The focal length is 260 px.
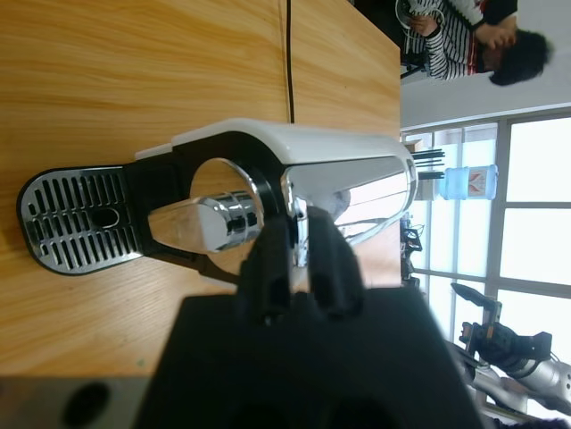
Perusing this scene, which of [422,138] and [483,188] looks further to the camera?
[422,138]

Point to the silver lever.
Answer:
[301, 241]

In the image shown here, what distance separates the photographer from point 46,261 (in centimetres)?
19.4

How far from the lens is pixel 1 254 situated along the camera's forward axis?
0.624 feet

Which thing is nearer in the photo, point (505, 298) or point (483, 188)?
point (483, 188)

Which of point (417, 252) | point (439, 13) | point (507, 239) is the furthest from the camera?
point (417, 252)

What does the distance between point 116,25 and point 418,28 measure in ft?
4.550

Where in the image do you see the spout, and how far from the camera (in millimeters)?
[201,223], 128 millimeters

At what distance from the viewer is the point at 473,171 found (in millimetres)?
1958

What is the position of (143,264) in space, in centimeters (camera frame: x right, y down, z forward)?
(-15.3, 3.3, 27.3)

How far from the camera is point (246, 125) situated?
13.2 centimetres

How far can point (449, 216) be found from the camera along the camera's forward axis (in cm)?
225.7

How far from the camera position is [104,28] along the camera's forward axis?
0.230 m

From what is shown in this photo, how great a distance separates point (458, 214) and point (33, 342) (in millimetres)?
2582

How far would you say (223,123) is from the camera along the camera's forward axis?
0.144 m

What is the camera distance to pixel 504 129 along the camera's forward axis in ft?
6.224

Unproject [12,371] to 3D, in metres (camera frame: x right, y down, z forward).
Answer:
(-0.219, 0.109, 0.197)

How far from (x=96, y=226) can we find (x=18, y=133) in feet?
0.283

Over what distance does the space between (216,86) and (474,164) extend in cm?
232.6
